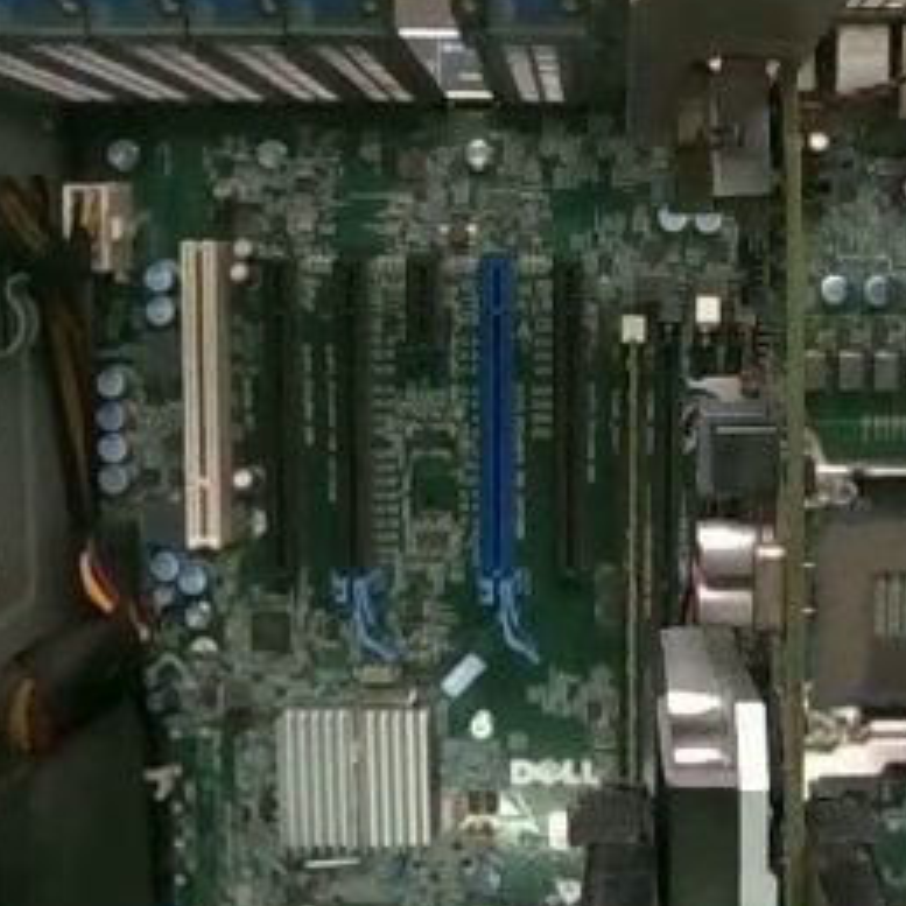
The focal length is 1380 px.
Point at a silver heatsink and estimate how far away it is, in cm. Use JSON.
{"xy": [355, 771], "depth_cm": 39.6}
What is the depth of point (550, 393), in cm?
38.6
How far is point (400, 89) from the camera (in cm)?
35.8
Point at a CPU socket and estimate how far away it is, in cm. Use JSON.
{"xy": [893, 613], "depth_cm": 40.0}
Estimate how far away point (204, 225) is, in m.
0.387
